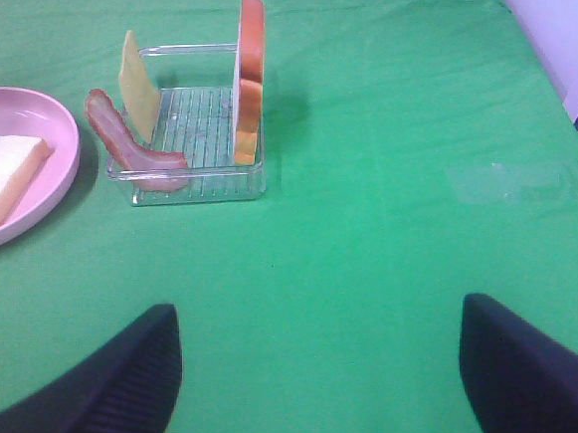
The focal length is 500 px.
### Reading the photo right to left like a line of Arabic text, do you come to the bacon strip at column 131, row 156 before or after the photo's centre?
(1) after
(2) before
1

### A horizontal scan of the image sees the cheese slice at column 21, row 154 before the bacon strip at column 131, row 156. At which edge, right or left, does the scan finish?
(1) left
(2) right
2

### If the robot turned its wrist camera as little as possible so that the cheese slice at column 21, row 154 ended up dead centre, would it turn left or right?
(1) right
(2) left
2

